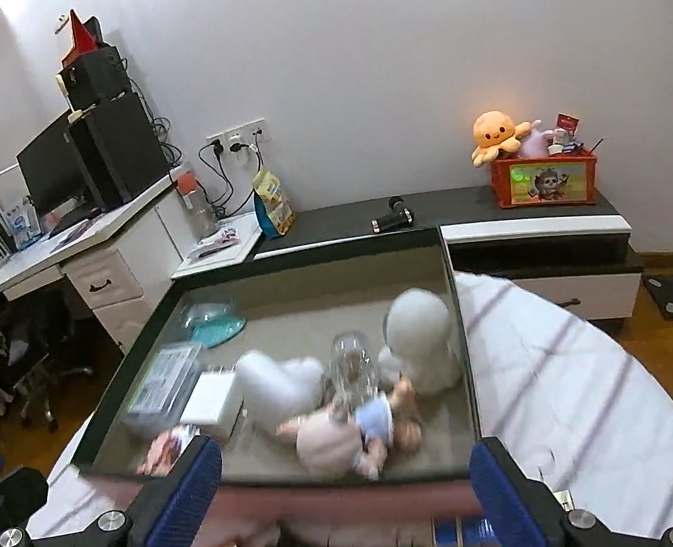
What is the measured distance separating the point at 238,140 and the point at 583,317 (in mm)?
1334

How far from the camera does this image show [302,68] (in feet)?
3.92

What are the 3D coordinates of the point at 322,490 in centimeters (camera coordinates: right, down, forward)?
(-0.7, 10.4, 16.6)

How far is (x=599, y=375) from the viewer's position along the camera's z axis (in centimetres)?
22.1

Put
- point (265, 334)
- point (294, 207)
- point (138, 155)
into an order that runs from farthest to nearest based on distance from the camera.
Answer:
point (294, 207), point (138, 155), point (265, 334)

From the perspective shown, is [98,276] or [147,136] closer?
[98,276]

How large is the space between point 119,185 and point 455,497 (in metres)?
1.35

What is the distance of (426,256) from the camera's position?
13.71 inches

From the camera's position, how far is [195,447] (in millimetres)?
98

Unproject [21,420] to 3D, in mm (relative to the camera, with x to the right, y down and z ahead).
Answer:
(-1843, 741, 1570)

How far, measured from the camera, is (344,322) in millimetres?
346

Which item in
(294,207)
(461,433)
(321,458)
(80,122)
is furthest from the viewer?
(294,207)

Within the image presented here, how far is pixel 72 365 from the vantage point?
5.540 feet

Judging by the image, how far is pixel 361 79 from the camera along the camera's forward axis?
1.19 metres

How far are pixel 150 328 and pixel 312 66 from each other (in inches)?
44.78

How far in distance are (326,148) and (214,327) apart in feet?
3.59

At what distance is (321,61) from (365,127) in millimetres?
282

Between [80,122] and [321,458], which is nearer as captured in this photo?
[321,458]

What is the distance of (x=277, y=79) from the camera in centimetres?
122.8

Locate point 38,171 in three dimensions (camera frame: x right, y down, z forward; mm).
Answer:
(-1345, -538, 1353)

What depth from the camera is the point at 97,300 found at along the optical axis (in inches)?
46.39

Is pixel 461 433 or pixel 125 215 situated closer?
pixel 461 433

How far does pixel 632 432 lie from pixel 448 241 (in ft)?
2.89
